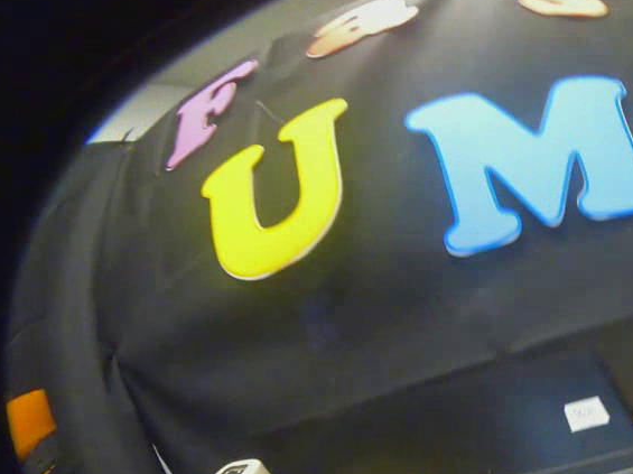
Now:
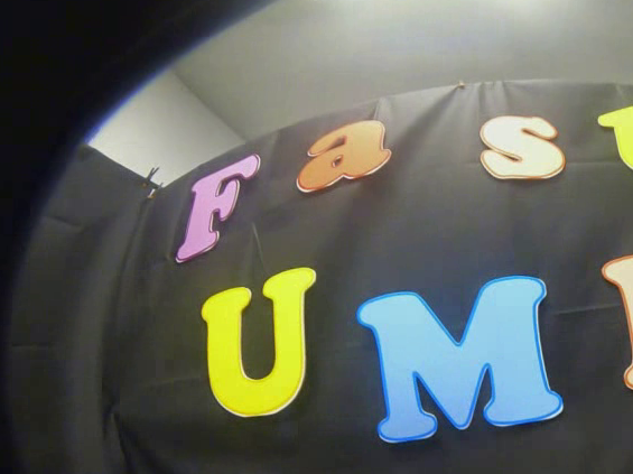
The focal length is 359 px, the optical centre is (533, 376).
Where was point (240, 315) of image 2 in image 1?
[251, 171]
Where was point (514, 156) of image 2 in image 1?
[553, 0]
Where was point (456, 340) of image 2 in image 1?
[533, 130]
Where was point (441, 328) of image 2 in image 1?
[513, 121]
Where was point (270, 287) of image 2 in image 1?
[288, 131]
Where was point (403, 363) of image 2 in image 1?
[471, 160]
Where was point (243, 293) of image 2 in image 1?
[253, 150]
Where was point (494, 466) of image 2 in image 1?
[597, 270]
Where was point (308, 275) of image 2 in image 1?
[337, 104]
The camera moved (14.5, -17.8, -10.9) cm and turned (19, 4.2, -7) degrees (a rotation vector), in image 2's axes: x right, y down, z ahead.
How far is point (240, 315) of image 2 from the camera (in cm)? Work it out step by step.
Same point in image 1: (251, 171)
Lens distortion: too large to triangulate
Depth ≈ 55.6 cm
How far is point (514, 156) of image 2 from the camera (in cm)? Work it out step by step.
Same point in image 1: (553, 0)
Lens distortion: too large to triangulate
Depth ≈ 66.4 cm
